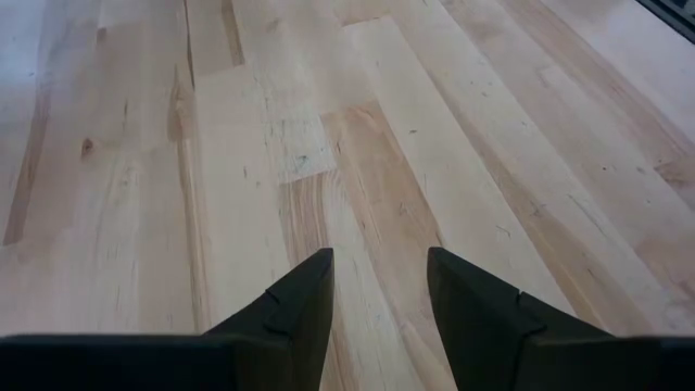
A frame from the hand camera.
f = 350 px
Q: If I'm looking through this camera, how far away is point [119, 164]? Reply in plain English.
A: Roughly 24.5 cm.
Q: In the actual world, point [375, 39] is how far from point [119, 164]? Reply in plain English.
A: Just about 21.5 cm.
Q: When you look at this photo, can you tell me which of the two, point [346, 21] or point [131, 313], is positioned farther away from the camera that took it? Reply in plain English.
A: It would be point [346, 21].
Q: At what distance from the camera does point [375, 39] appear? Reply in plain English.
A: Somewhere near 28.7 cm.
